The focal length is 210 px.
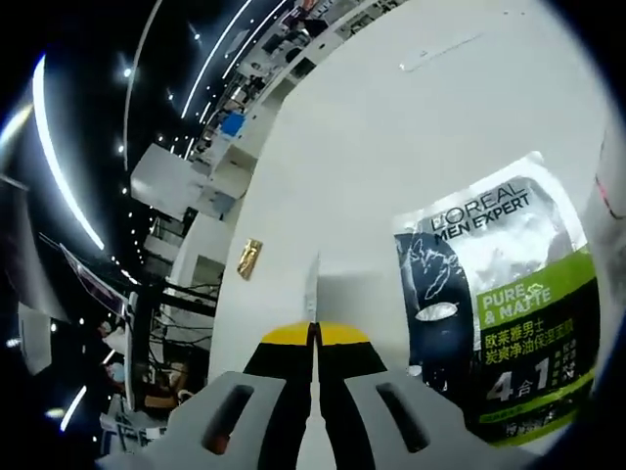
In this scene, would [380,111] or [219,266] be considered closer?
[380,111]

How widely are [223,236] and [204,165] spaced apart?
7.332 ft

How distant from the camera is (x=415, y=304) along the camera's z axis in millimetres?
104

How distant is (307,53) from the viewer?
1.417 metres

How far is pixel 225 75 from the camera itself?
4.173m

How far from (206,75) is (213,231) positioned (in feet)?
16.555

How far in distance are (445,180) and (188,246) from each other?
190.3 centimetres

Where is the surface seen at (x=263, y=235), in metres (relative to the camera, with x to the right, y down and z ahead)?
(-0.079, 0.006, 0.312)

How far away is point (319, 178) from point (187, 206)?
4618mm

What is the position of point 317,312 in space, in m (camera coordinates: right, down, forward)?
(0.002, 0.069, 0.167)

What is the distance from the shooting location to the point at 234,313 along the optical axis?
0.964 feet

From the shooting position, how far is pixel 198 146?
449.1 cm

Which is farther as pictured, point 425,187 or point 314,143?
point 314,143

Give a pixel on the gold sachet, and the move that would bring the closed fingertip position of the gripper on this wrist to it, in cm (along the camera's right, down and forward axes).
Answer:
(249, 258), offset (-11.4, -1.3, 18.7)

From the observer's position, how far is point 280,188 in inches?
13.23

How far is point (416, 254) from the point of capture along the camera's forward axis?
0.386ft

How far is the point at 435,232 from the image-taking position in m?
0.113

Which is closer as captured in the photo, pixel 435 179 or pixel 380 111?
pixel 435 179

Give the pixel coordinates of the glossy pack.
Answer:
[499, 322]
